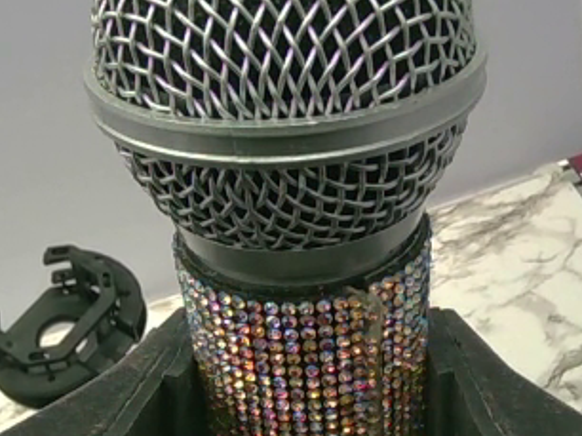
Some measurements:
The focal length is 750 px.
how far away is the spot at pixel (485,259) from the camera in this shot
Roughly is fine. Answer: I'd estimate 70 cm.
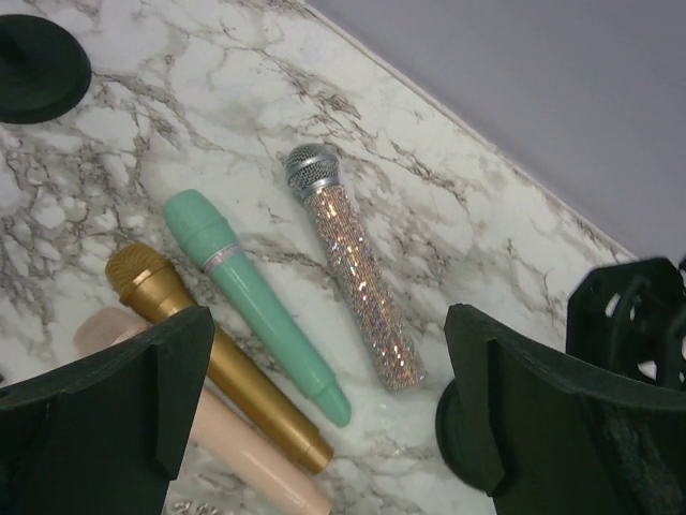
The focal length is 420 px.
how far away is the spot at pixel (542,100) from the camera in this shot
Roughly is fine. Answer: I'd estimate 41 cm.
